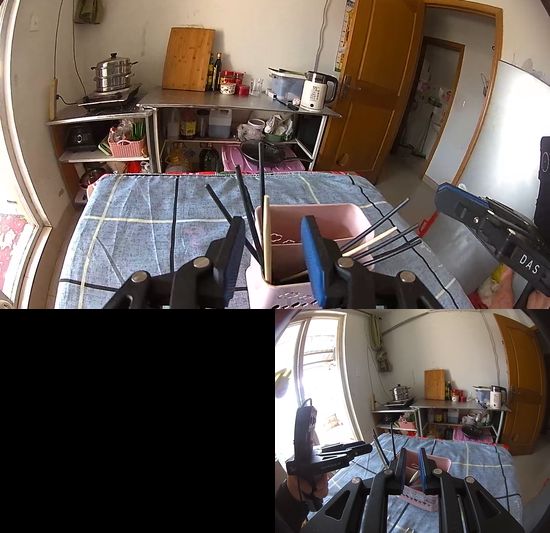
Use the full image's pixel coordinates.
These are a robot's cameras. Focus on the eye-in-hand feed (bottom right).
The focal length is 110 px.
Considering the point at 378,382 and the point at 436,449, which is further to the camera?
the point at 378,382

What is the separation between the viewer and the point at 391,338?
1350 millimetres

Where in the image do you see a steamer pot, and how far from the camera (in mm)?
(400, 393), 1383 mm

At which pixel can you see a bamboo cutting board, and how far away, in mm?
(434,385), 1408 mm

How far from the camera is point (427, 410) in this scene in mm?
1516

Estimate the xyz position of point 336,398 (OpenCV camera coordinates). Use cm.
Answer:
(-238.2, -82.5, 267.5)

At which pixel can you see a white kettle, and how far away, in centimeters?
[496, 397], 80.0 centimeters

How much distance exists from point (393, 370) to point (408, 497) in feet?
5.840

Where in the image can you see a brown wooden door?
(524, 381)

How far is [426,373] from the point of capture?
1418 mm

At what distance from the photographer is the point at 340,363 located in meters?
0.978

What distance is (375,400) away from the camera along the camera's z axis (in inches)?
60.67

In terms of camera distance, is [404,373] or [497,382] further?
[404,373]

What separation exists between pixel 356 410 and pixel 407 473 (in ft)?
4.219

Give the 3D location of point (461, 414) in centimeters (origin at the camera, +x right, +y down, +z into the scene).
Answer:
(72.9, -14.5, 141.5)

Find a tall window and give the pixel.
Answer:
[318, 378]

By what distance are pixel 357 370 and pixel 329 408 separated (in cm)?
276.9

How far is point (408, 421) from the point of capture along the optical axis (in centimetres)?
135.7

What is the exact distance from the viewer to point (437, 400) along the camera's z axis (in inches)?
55.47

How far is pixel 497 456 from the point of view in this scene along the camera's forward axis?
344 mm

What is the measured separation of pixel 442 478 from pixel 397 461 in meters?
0.046

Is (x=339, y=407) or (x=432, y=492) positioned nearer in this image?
(x=432, y=492)
